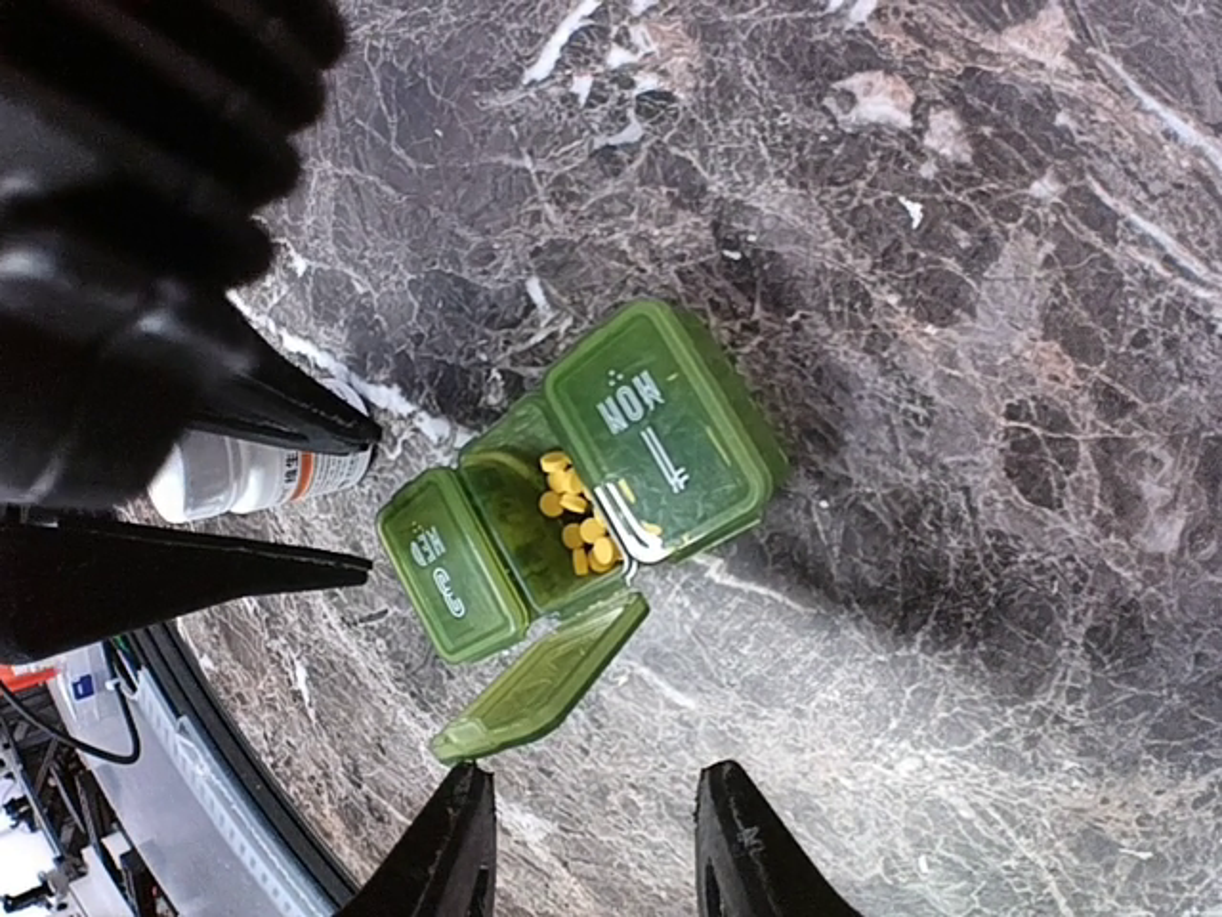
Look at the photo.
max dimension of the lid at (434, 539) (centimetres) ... 4.0
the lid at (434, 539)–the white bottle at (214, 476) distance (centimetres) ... 5.6
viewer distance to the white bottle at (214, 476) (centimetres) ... 13.5
